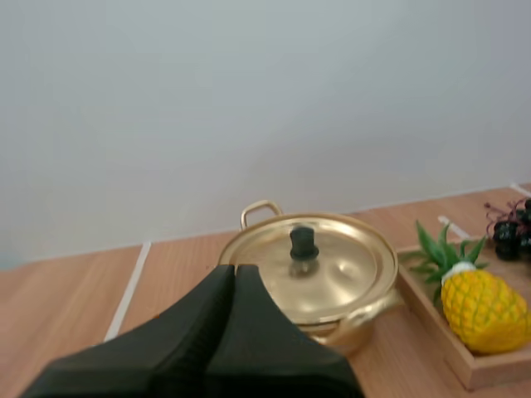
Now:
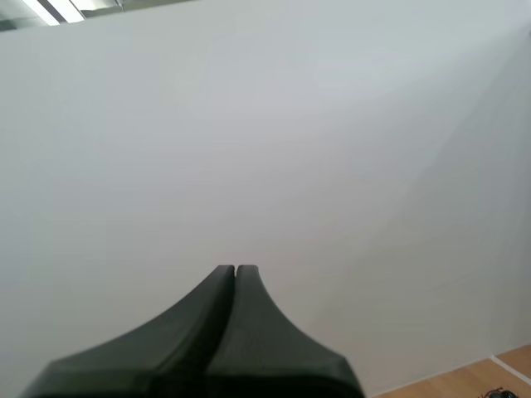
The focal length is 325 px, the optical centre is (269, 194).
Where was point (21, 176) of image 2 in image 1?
out of view
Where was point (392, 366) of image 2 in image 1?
[397, 179]
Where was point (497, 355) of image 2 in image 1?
[519, 184]
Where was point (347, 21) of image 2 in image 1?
out of view
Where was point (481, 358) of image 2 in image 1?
[500, 186]
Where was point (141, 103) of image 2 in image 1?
out of view
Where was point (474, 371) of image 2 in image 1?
[489, 195]
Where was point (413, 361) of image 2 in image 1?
[422, 177]
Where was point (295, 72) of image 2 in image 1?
out of view
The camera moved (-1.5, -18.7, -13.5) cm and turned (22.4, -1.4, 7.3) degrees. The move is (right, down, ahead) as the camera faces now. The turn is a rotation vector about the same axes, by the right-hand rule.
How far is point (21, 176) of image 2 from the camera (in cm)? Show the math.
Same point in image 1: out of view, so can't triangulate
Depth by eye ≈ 52.1 cm
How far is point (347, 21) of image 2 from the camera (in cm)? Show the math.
Same point in image 1: out of view, so can't triangulate
Depth by eye ≈ 56.8 cm
